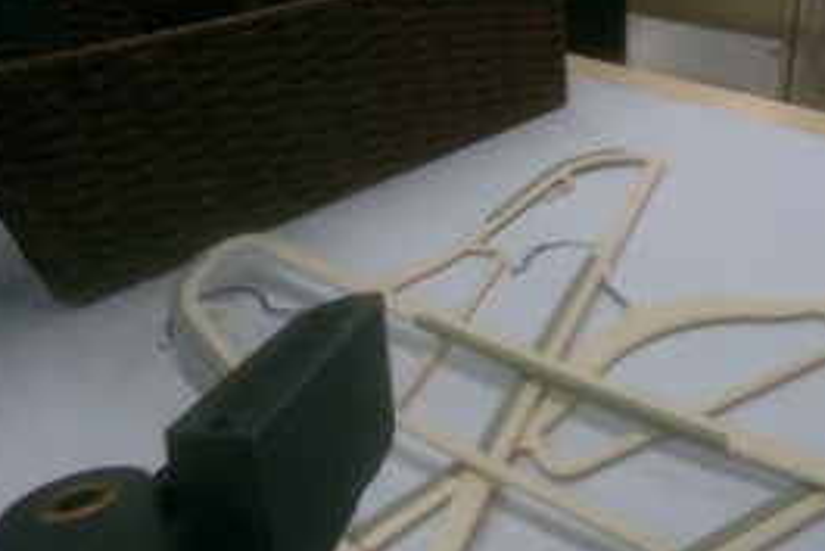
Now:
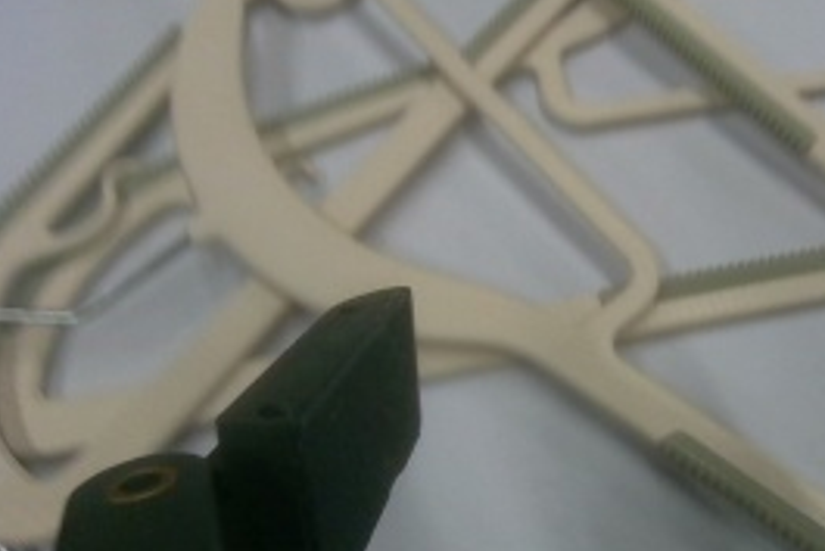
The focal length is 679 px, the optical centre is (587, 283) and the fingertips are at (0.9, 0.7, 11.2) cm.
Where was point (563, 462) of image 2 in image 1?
out of view
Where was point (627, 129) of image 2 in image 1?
[602, 469]
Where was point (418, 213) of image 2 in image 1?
out of view
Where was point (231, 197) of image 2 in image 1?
out of view
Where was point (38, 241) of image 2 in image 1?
out of view
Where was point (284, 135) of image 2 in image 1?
[361, 542]
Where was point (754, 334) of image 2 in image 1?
out of view
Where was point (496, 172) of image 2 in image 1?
[524, 524]
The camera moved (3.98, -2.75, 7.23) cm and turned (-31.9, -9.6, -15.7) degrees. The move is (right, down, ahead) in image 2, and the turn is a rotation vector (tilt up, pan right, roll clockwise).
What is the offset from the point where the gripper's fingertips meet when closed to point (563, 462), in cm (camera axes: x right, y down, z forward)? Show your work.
Same point in image 1: out of view, so can't triangulate
Depth ≈ 14.1 cm
Right of the camera = (x − centre x) × depth / focal length = (563 − 587) × 14.1 / 679 = -0.5 cm
Down from the camera = (y − centre y) × depth / focal length = (462 − 283) × 14.1 / 679 = 3.7 cm
From the fingertips = (right, down, depth) − fingertips = (-0.5, 3.7, 14.1) − (0.9, 0.7, 11.2) = (-1.4, 3.0, 2.9) cm
Would closing now pinch that exact spot? no
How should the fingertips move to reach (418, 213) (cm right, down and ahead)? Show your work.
Same point in image 1: out of view, so can't triangulate
Depth ≈ 16.6 cm
Right of the camera = (x − centre x) × depth / focal length = (418 − 587) × 16.6 / 679 = -4.1 cm
Down from the camera = (y − centre y) × depth / focal length = (213 − 283) × 16.6 / 679 = -1.7 cm
From the fingertips = (right, down, depth) − fingertips = (-4.1, -1.7, 16.6) − (0.9, 0.7, 11.2) = (-5.0, -2.4, 5.4) cm
Would closing now pinch that exact spot? no
